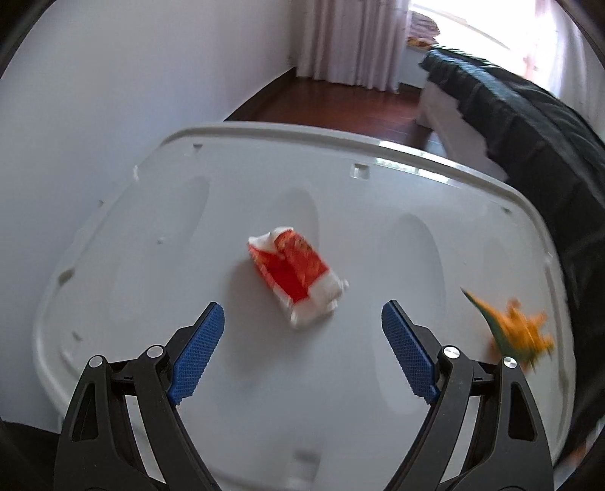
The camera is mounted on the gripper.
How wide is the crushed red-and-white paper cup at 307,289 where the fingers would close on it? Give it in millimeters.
41 millimeters
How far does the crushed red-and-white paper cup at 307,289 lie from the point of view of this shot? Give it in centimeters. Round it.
15 centimeters
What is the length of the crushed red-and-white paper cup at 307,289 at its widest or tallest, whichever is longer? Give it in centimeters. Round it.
7 centimeters
